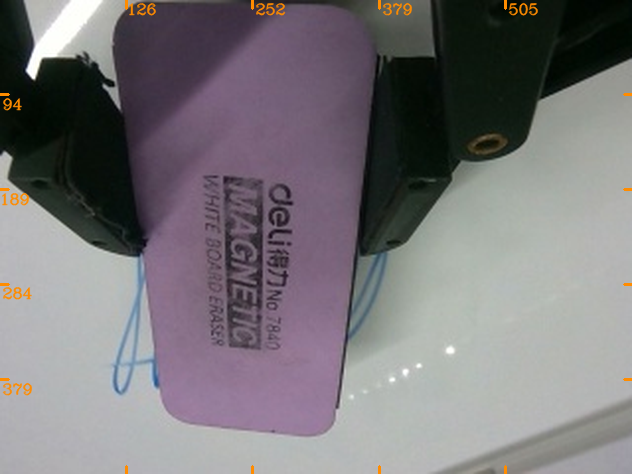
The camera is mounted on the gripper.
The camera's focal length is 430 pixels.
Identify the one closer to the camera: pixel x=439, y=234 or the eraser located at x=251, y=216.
the eraser located at x=251, y=216
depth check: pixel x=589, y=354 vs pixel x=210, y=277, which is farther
pixel x=589, y=354
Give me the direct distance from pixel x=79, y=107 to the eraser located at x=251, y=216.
3.4 cm
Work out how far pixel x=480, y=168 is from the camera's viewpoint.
12.3 cm
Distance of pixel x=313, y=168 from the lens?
7.9 cm
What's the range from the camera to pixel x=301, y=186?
8.0 cm
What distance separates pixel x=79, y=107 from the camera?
6.5 cm
